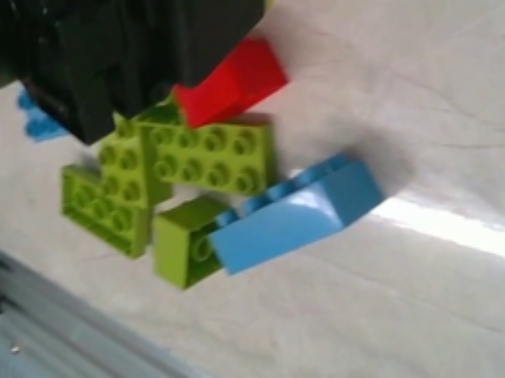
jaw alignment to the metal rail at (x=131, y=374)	0.063 metres to the left, 0.218 metres down
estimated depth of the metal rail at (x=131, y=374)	0.361 metres
